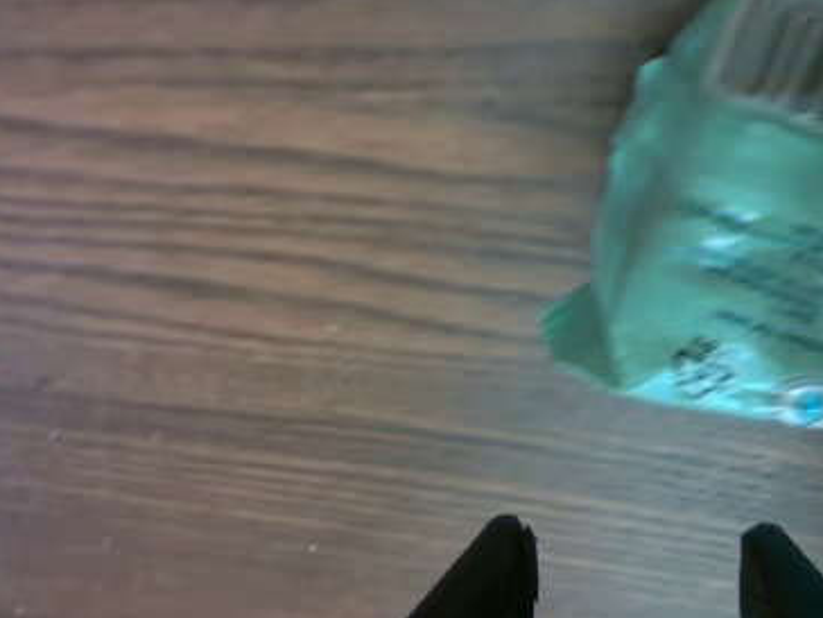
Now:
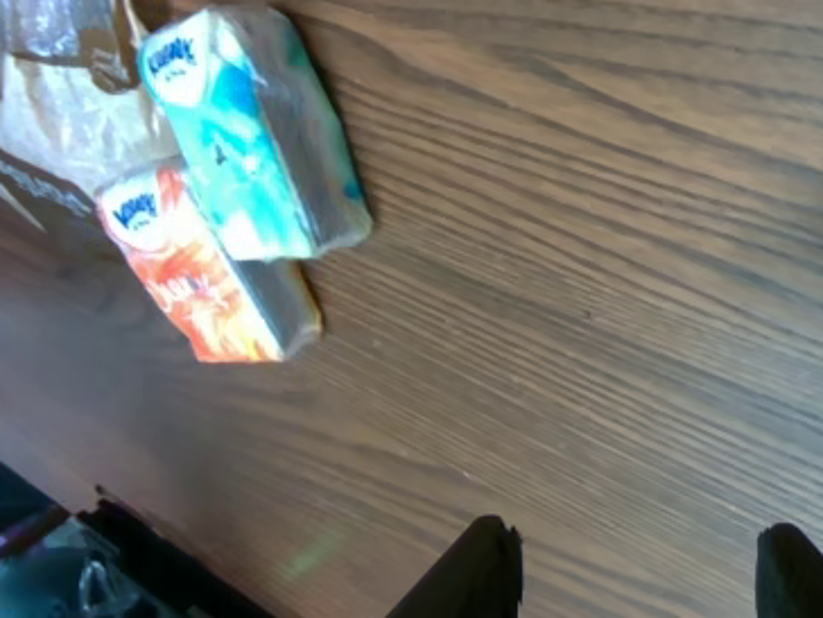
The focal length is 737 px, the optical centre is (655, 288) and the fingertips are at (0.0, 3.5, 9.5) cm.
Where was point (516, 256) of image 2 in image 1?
out of view
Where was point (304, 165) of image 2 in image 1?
out of view
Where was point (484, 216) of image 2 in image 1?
out of view
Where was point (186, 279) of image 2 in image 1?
out of view
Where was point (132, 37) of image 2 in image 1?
out of view
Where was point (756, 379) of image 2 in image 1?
[261, 400]
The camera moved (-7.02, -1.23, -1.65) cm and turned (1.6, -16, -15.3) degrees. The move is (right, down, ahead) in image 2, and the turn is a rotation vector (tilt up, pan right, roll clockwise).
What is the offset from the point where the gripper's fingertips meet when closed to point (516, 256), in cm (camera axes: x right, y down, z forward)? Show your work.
Same point in image 1: out of view, so can't triangulate
Depth by eye: about 21.8 cm
Right of the camera = (x - centre x) * depth / focal length = (516 - 655) * 21.8 / 737 = -4.1 cm
Down from the camera = (y - centre y) * depth / focal length = (256 - 288) * 21.8 / 737 = -0.9 cm
Offset = (right, down, depth) - fingertips = (-4.1, -0.9, 21.8) - (0.0, 3.5, 9.5) = (-4.1, -4.4, 12.3) cm
Between the fingers? no
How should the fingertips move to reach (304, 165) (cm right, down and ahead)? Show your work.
Same point in image 1: out of view, so can't triangulate
Depth by eye: about 21.7 cm
Right of the camera = (x - centre x) * depth / focal length = (304 - 655) * 21.7 / 737 = -10.3 cm
Down from the camera = (y - centre y) * depth / focal length = (165 - 288) * 21.7 / 737 = -3.6 cm
Offset = (right, down, depth) - fingertips = (-10.3, -3.6, 21.7) - (0.0, 3.5, 9.5) = (-10.3, -7.1, 12.2) cm
Between the fingers? no
